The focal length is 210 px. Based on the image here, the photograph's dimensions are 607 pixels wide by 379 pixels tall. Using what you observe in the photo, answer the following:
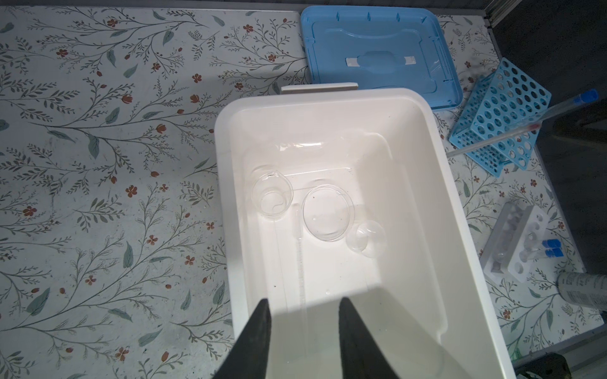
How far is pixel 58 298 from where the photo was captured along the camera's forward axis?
0.287 m

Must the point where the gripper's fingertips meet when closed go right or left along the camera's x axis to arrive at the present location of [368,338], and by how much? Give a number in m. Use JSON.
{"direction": "right", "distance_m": 0.022}

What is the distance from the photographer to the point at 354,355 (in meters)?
0.068

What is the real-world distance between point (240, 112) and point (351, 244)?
0.270 metres

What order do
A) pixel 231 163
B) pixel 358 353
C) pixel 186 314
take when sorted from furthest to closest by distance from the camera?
pixel 186 314 > pixel 231 163 > pixel 358 353

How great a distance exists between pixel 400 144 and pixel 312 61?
25.9 cm

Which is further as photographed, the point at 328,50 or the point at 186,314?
the point at 328,50

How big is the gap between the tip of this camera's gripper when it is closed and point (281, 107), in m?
0.177

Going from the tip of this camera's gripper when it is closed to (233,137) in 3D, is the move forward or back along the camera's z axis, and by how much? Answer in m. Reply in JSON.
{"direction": "forward", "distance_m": 0.112}

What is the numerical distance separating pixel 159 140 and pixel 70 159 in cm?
12.4

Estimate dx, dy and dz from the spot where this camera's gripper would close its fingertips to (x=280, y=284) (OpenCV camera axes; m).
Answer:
(-0.036, 0.088, 0.241)

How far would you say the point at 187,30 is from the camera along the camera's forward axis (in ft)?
1.329

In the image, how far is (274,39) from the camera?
0.434 m

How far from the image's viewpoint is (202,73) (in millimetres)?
392

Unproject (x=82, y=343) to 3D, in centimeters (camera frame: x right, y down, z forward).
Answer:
(-29.2, 19.0, 28.1)

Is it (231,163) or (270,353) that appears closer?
(231,163)

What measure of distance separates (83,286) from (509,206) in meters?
0.744

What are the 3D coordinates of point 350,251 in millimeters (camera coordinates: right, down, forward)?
(80, 100, 366)

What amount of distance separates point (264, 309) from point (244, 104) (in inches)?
6.92

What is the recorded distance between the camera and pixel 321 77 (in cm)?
42.7

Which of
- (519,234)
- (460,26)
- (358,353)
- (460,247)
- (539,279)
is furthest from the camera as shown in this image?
(460,26)

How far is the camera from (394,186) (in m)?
0.301

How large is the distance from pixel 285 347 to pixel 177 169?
0.311 m

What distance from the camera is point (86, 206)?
315 millimetres

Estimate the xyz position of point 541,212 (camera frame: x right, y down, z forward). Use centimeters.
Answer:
(43.8, 3.9, 39.2)

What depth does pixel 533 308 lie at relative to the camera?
40.1 centimetres

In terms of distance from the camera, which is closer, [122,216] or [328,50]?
[122,216]
